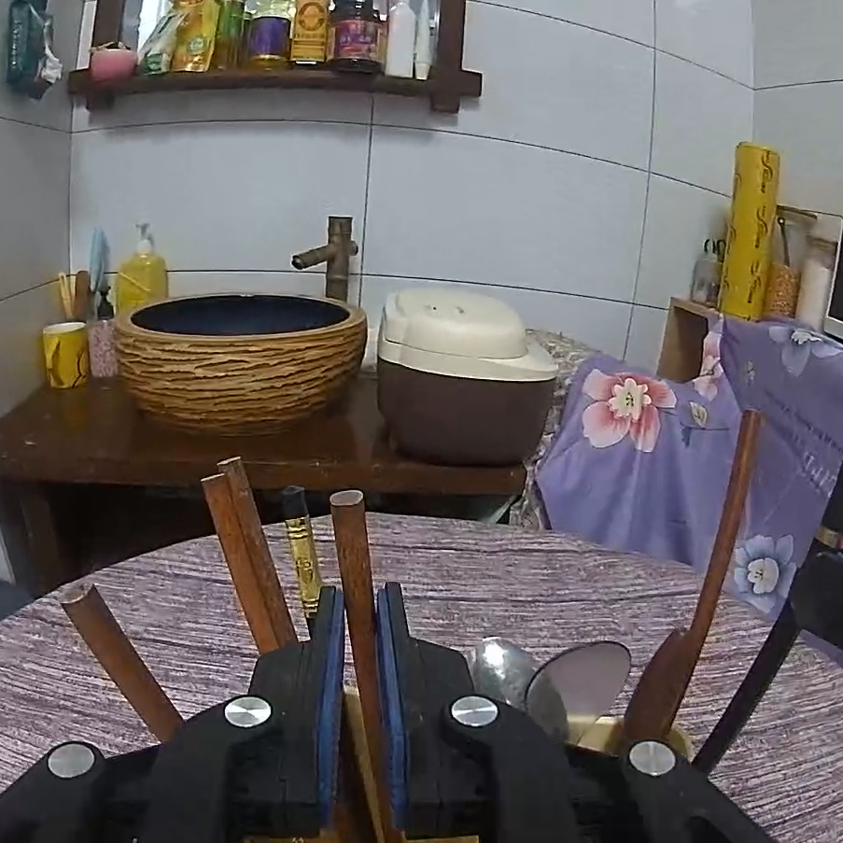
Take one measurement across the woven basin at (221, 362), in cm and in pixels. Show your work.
Real size ≈ 33.8 cm
Edge pixels: (117, 363), (359, 363)
Apparent size = 359 - 117 = 242 px
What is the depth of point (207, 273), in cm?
104.4
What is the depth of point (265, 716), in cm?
7.7
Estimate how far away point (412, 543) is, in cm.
54.3
